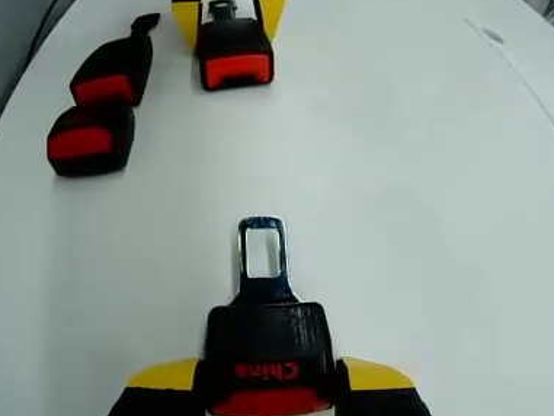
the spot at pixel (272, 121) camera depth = 203 millimeters.
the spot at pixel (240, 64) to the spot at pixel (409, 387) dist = 200 millimeters.
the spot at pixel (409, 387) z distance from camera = 80 millimeters.
